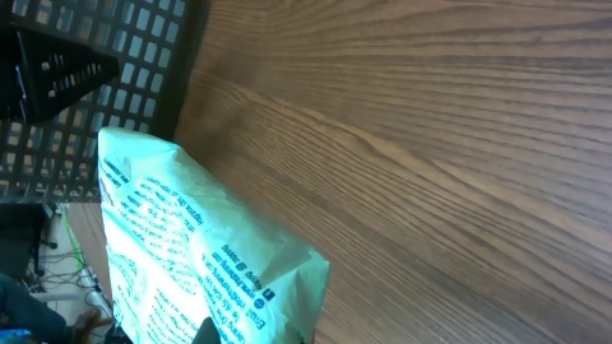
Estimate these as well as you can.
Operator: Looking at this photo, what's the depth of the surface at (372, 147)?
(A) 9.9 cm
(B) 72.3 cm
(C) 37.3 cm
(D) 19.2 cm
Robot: C
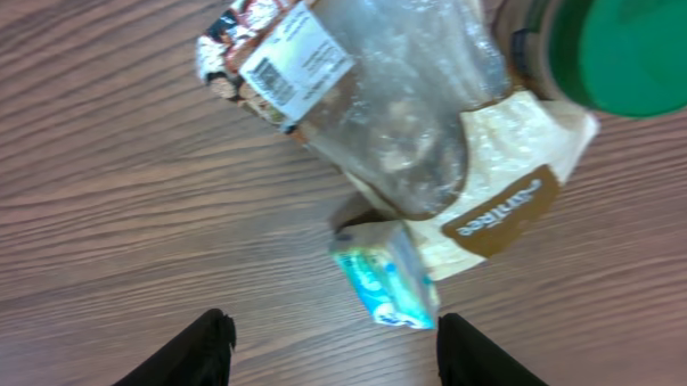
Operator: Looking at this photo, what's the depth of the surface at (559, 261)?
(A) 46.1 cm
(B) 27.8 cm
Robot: B
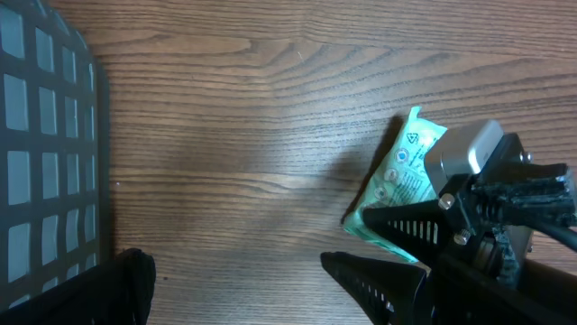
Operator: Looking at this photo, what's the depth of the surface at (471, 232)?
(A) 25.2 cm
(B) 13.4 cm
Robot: B
